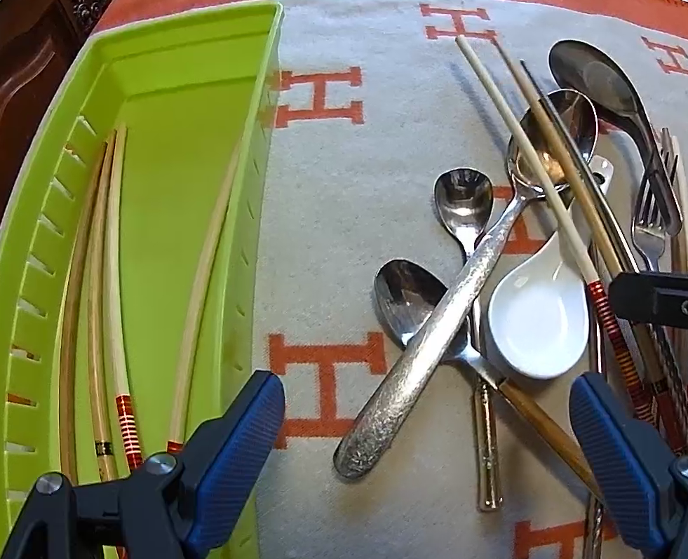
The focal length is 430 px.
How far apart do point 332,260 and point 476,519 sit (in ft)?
0.389

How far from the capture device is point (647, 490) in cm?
6.0

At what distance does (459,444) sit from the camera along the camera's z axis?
15.0 centimetres

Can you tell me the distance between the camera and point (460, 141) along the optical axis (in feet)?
0.654

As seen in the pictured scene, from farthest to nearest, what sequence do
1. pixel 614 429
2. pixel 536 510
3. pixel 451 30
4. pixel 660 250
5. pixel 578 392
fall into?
pixel 451 30 > pixel 660 250 > pixel 536 510 > pixel 578 392 > pixel 614 429

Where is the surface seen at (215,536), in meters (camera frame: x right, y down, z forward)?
(-0.028, 0.052, 0.075)

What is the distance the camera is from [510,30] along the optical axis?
9.16 inches

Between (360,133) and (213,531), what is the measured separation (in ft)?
0.596

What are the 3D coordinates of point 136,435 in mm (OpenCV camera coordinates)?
(-84, 61, 149)

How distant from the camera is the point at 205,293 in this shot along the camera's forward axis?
176 millimetres

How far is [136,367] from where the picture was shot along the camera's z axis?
16.8 centimetres

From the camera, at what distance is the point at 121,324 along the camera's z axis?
0.574 ft

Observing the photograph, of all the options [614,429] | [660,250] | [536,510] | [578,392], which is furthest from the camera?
[660,250]

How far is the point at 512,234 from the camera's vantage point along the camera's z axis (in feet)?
0.588

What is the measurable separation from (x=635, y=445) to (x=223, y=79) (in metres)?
0.249

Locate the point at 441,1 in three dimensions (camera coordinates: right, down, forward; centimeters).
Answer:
(5.9, -19.2, 24.7)

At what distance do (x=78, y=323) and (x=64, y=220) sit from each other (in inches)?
2.03

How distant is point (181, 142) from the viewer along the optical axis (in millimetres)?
209

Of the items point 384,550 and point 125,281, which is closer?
point 384,550

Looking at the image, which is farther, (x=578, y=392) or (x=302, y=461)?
(x=302, y=461)

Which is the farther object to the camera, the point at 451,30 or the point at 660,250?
the point at 451,30

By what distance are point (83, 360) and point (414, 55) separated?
0.776 ft

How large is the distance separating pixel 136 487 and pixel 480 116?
21.5 cm
